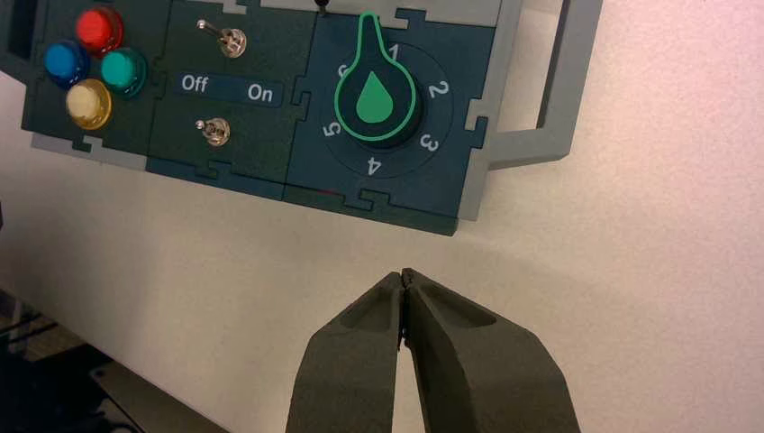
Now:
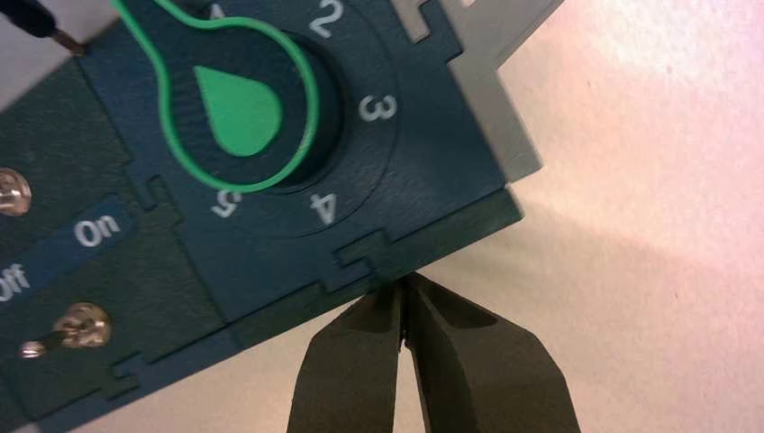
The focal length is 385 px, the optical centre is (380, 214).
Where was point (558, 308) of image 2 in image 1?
[604, 29]
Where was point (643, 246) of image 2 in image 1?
out of view
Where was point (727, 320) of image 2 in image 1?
[741, 18]
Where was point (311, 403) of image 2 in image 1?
on the gripper
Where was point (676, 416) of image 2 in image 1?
[706, 104]
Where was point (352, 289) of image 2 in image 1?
moved
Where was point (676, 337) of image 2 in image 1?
[700, 39]
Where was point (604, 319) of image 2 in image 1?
[641, 33]
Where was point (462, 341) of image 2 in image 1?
on the gripper
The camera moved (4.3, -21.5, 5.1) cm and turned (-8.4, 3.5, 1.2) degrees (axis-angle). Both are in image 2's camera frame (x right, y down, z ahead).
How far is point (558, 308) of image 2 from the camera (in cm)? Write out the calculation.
In image 1: (604, 29)
Lens distortion: small
Without the rotation = (604, 29) rotated by (8.4, -3.5, -1.2) degrees = (587, -43)
Disparity in y = -43 - 308 = -351 px
Pixels from centre = -43 - 214 = -257 px
Depth = (focal length * move down - pixels from centre * move ahead) / disparity = (385 * (-21.5) - (-257) * 5.1) / (-351) = (-8277.5 - (-1310.7)) / (-351) = -6966.8 / (-351) = 19.8 cm
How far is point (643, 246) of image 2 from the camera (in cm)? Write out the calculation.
In image 1: out of view, so can't triangulate
Depth ≈ 18.4 cm
